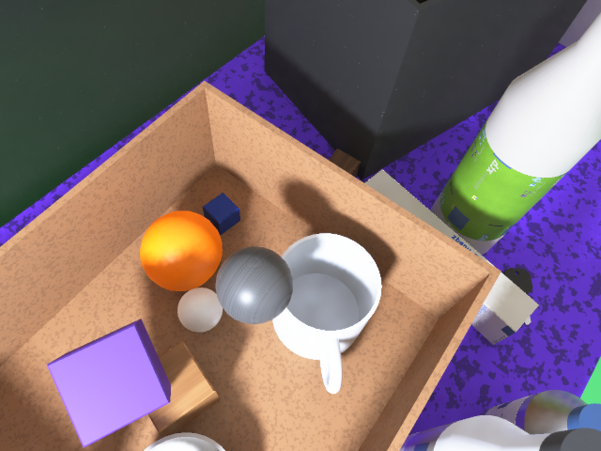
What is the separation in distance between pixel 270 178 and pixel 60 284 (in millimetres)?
213

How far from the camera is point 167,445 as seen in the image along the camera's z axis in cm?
36.7

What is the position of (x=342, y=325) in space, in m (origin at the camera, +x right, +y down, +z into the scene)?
(0.040, 0.095, 0.441)

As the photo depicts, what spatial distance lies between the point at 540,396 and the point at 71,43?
25.73 inches

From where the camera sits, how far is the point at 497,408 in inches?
15.41

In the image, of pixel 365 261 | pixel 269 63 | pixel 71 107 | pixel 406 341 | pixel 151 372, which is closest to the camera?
pixel 151 372

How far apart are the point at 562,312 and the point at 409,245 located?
0.659 ft

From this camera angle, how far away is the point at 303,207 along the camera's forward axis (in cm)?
46.5

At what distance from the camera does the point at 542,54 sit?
57.3 centimetres

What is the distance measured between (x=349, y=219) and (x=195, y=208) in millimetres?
170

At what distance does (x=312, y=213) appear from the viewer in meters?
0.464

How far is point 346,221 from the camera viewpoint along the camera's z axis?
43.3 cm

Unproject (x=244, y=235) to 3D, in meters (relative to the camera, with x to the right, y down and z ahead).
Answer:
(-0.058, 0.010, 0.483)

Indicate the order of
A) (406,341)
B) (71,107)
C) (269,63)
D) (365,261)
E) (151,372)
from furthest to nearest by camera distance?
(71,107) → (269,63) → (406,341) → (365,261) → (151,372)

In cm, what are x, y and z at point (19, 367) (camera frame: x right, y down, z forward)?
(-24.5, 12.4, 40.6)

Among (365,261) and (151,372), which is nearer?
(151,372)

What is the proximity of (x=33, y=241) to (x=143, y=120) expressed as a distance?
507 millimetres

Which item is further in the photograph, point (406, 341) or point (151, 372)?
point (406, 341)

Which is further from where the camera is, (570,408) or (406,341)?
(406,341)

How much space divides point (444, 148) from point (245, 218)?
0.256 meters

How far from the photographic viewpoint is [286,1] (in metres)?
0.475

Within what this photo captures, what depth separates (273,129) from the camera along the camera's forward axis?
0.403 meters

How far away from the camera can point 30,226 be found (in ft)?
1.124
